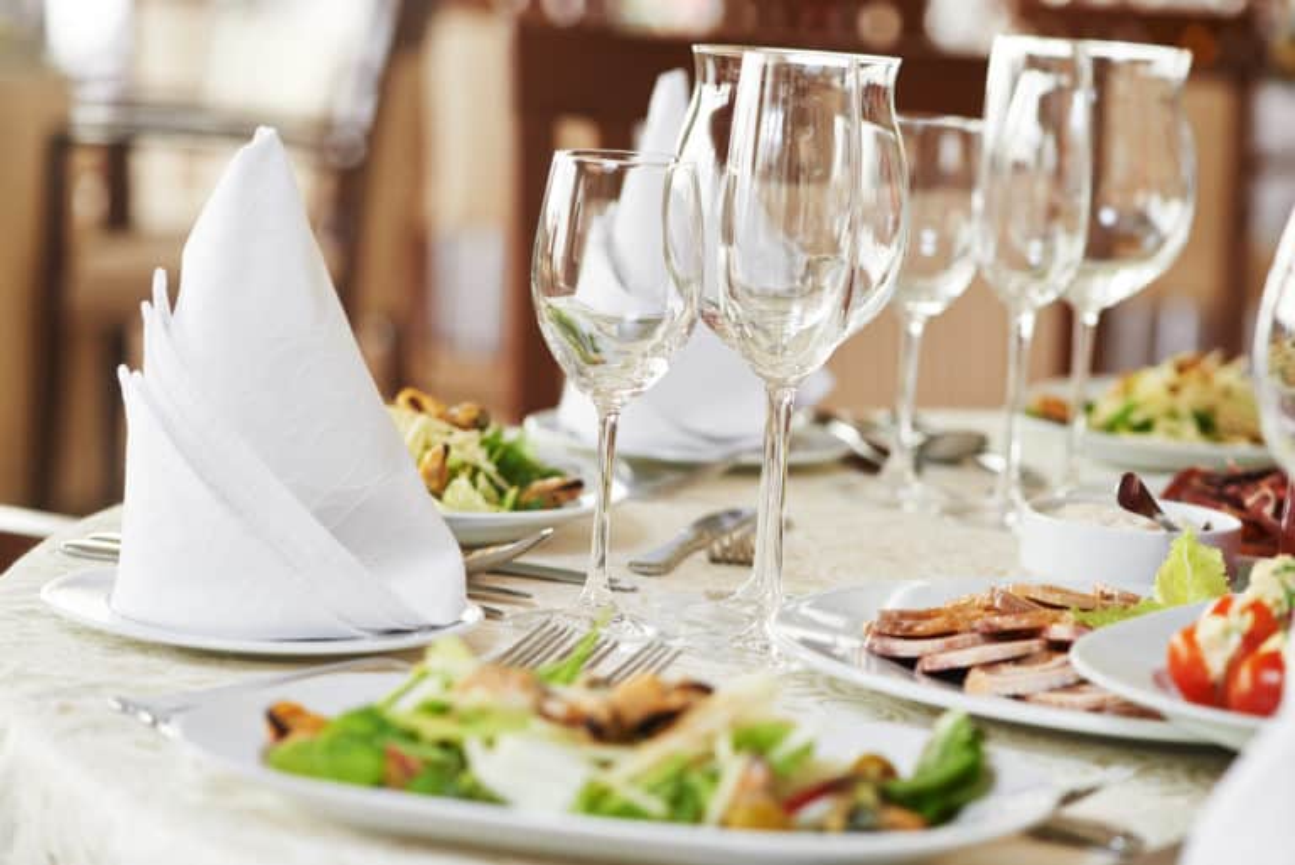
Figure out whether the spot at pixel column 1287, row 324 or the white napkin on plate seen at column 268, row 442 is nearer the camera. spot at pixel column 1287, row 324
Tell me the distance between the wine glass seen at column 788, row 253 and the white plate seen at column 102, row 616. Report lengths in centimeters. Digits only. 28.5
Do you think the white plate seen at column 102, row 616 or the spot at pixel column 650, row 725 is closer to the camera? spot at pixel column 650, row 725
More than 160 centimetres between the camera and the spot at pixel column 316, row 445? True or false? false
